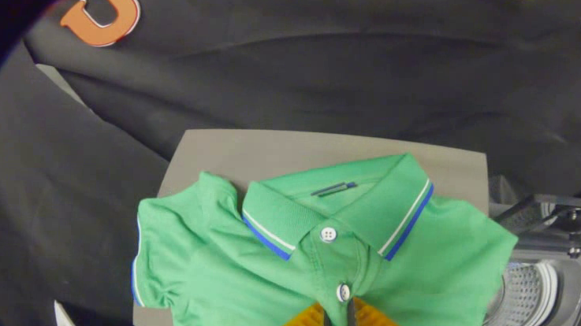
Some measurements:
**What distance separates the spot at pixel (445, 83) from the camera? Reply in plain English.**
The estimated depth of the spot at pixel (445, 83) from the camera is 50.4 centimeters.

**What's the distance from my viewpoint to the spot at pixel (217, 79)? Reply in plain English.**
Relative to the camera, the spot at pixel (217, 79) sits at a depth of 66.0 centimeters.

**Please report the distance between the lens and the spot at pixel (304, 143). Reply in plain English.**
The depth of the spot at pixel (304, 143) is 24.9 centimeters.

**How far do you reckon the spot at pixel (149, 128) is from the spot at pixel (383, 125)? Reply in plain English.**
Between the spot at pixel (149, 128) and the spot at pixel (383, 125), the distance is 90.7 centimeters.

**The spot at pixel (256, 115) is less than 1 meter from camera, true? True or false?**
True

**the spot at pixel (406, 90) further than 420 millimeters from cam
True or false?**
True

